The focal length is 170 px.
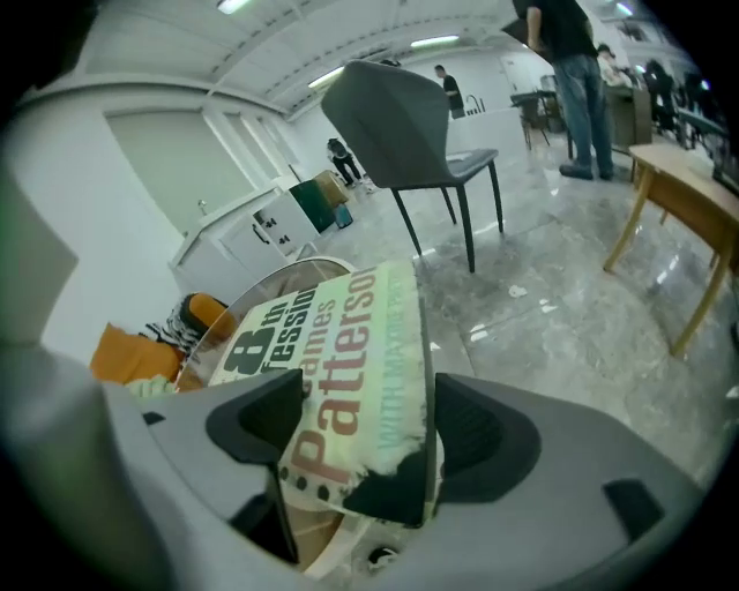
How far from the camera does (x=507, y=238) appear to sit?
28.71 inches

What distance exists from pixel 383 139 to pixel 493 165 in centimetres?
49.6

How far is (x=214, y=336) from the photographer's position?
425 mm

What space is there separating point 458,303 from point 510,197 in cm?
98.6

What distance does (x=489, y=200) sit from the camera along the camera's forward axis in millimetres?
1033

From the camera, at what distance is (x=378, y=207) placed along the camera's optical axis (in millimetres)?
1939

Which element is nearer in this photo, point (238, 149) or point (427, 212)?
point (427, 212)

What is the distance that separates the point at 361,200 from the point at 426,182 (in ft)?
7.63

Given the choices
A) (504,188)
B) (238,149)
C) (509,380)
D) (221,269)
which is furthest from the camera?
(238,149)

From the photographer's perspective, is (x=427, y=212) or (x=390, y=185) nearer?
(x=390, y=185)

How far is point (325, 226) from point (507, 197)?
2.07m

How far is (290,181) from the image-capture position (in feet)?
9.60

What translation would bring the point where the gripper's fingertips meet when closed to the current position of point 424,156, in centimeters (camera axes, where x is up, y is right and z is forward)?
(43.1, 16.5, 30.8)

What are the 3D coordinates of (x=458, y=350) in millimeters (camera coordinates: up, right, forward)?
(-201, 297, 521)

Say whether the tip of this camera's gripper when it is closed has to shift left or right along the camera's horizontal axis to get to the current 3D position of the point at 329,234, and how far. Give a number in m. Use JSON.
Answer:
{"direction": "left", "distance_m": 0.456}

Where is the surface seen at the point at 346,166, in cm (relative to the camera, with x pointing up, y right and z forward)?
(306.4, -53.9, 383.9)

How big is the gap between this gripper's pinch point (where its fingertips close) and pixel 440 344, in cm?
54.2

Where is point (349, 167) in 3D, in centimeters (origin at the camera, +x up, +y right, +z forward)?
(304.3, -48.2, 386.2)

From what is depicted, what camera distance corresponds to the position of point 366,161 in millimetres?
593

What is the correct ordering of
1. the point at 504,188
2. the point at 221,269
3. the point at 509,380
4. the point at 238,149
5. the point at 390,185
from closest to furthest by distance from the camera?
the point at 509,380 < the point at 390,185 < the point at 221,269 < the point at 504,188 < the point at 238,149

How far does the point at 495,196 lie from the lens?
658 millimetres

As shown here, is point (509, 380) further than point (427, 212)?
No

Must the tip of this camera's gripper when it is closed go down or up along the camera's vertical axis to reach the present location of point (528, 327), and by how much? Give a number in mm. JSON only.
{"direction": "down", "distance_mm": 71}

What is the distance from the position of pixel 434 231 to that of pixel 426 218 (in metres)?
0.23

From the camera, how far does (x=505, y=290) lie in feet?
1.88

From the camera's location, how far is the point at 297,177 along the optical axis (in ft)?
10.53

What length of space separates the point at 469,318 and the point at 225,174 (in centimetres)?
286.4
